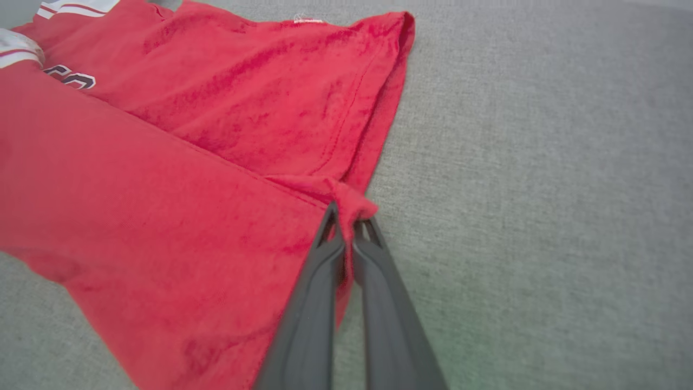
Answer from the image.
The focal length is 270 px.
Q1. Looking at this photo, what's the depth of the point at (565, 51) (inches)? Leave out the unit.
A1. 6.7

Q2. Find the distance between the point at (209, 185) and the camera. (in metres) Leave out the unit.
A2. 0.134

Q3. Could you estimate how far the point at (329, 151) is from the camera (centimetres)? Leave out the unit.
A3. 14.2

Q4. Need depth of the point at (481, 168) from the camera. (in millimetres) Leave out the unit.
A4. 137

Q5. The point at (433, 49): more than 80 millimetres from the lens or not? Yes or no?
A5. yes

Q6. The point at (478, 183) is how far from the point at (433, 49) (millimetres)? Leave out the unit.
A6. 108

